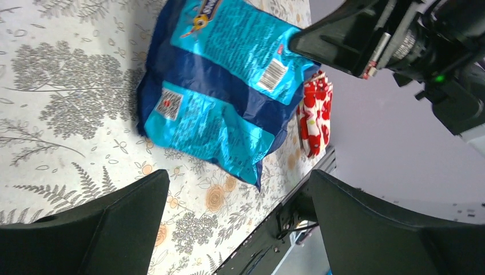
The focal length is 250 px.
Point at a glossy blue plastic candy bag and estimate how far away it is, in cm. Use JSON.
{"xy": [221, 87], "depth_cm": 26.1}
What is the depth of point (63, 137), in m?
0.222
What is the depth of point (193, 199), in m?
0.345
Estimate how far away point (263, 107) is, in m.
0.263
